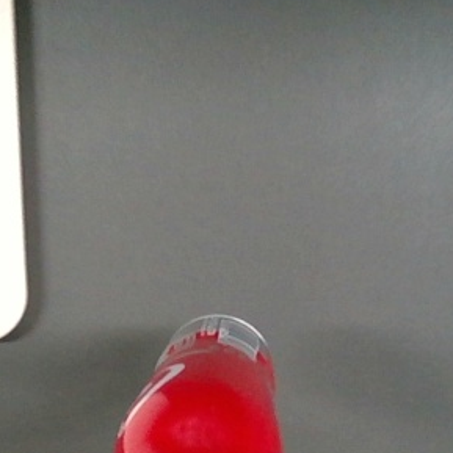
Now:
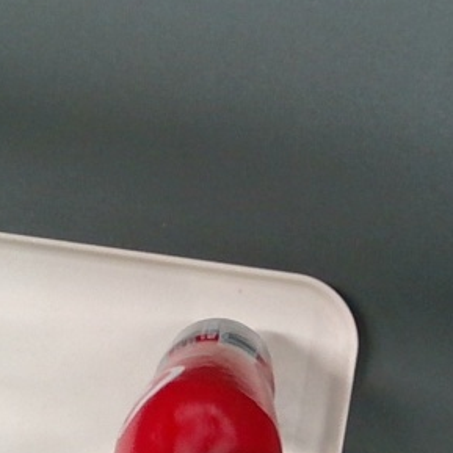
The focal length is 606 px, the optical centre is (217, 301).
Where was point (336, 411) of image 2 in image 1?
[9, 34]
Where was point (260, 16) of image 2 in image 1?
out of view
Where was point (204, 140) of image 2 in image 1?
out of view
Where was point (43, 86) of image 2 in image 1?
out of view
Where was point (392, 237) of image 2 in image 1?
out of view
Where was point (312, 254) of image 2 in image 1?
out of view
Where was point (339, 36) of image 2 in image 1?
out of view
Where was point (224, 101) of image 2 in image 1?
out of view
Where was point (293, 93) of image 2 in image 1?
out of view
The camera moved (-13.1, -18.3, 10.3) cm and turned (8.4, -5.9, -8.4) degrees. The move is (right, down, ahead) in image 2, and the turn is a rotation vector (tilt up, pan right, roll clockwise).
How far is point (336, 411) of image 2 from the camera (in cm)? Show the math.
Match in image 1: (9, 34)
Lens distortion: small
Without the rotation = (9, 34) rotated by (-8.4, 5.9, 8.4) degrees = (117, 119)
Shift in y = 119 − 411 = -292 px
Pixels from centre = 119 − 301 = -182 px
Depth = (focal length × move down − pixels from centre × move ahead) ÷ shift = (606 × (-18.3) − (-182) × 10.3) ÷ (-292) = (-11089.8 − (-1874.6)) ÷ (-292) = -9215.2 ÷ (-292) = 31.6 cm
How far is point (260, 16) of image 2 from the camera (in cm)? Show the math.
Match in image 1: out of view, so can't triangulate
Estimated depth ≈ 31.6 cm
